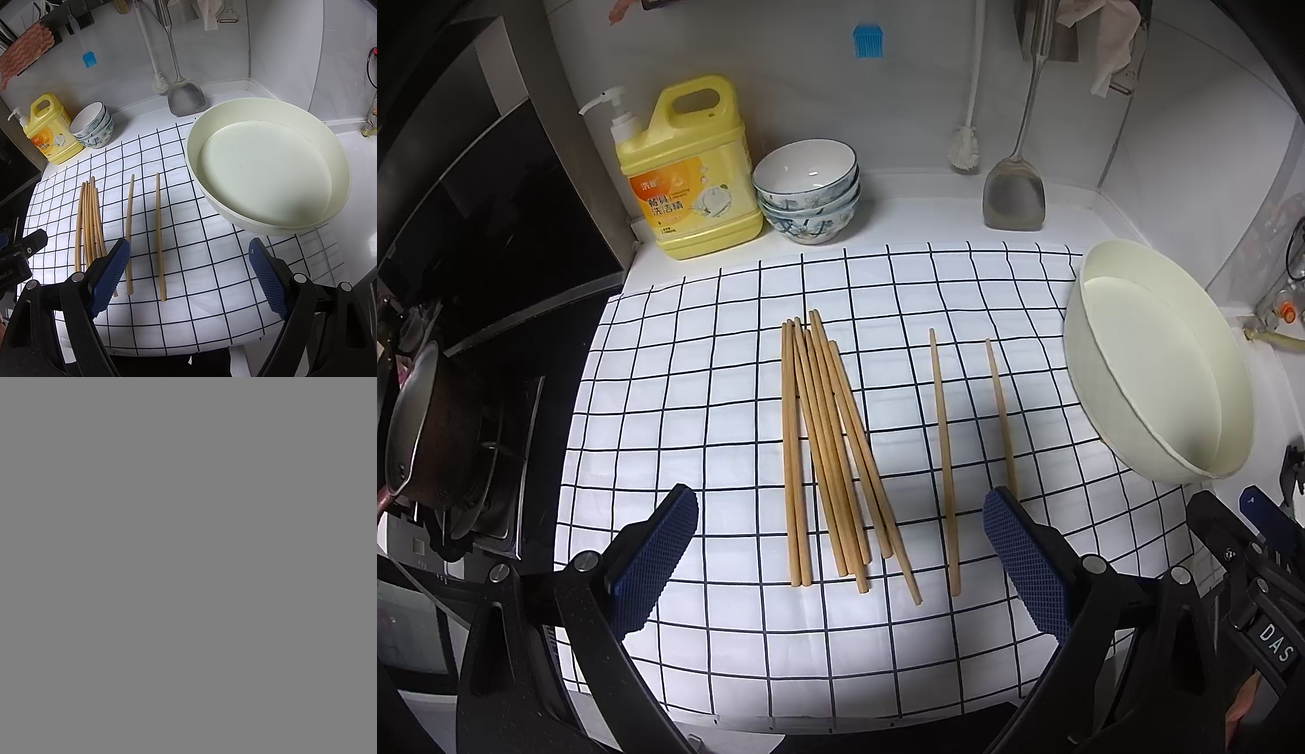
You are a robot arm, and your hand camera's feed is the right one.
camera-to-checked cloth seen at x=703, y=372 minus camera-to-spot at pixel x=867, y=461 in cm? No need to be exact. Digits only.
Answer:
5
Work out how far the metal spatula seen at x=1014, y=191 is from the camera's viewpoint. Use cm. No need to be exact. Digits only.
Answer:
35
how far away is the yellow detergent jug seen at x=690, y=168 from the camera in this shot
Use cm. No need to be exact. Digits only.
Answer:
29
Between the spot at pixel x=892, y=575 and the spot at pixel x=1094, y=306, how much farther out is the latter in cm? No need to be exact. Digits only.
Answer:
8
